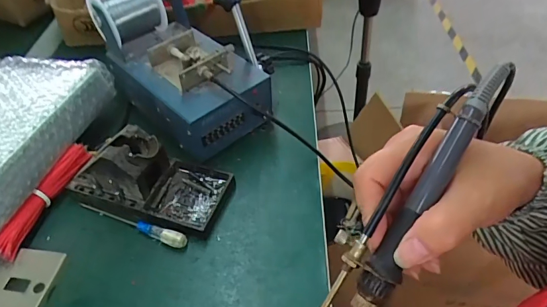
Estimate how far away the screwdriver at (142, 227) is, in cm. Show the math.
Edge pixels: (79, 204), (187, 241)
Real span across the view ≈ 11.2 cm
Span in pixels = √((187 - 79)² + (241 - 204)²) = 114 px
Focal length ≈ 390 px
Distance from the camera = focal length × real span / span in pixels = 390 × 11.2 / 114 = 38.3 cm
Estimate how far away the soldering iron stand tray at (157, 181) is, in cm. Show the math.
Edge pixels: (92, 157), (216, 219)
Real span across the view ≈ 13.9 cm
Span in pixels = √((216 - 92)² + (219 - 157)²) = 139 px
Distance from the camera = focal length × real span / span in pixels = 390 × 13.9 / 139 = 39.0 cm
